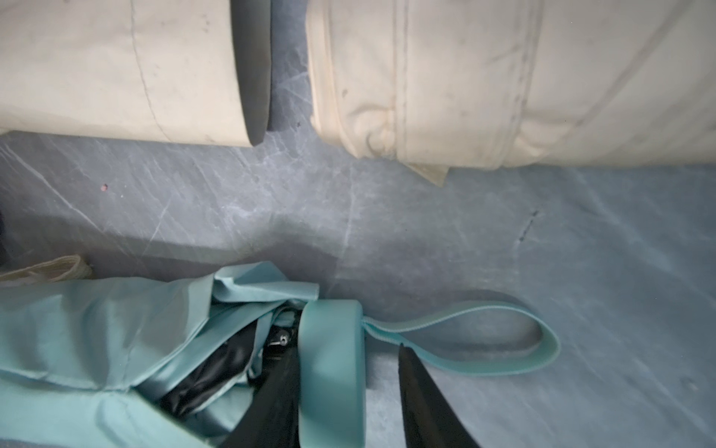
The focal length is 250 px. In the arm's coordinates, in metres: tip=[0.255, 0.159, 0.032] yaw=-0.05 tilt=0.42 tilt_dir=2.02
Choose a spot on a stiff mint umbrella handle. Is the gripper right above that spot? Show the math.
Stiff mint umbrella handle: pixel (333, 368)
Going straight down, the gripper lands at: (352, 363)
Offset right in the picture ≈ -0.003 m
Offset up in the picture ≈ 0.006 m
Picture right, in the arm's axes = (cos(yaw), sin(yaw)) = (cos(-0.05), sin(-0.05)) = (0.999, -0.050)
Picture up, in the arm's axes = (-sin(yaw), cos(yaw)) = (0.050, 0.999)
Move = offset right × picture right + offset up × picture up = -0.003 × (0.999, -0.050) + 0.006 × (0.050, 0.999) = (-0.003, 0.006) m
Target = tip + move = (0.255, 0.159) + (-0.003, 0.006) = (0.252, 0.165) m
Distance to move = √((-0.003)² + 0.006²) = 0.007 m
Lined up (within 0.02 m)? 0.007 < 0.02, so yes
